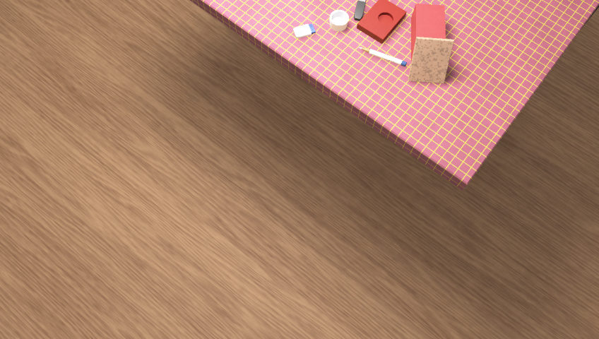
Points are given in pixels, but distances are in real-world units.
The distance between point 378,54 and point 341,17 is 100 millimetres.
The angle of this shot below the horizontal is 67 deg.
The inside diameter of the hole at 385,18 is 27 millimetres.
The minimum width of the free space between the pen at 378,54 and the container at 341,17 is 45 millimetres.
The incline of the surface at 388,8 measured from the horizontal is 0 deg.
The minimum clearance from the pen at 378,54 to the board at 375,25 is 21 millimetres.
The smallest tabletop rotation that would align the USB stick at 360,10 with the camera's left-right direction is 76 deg.
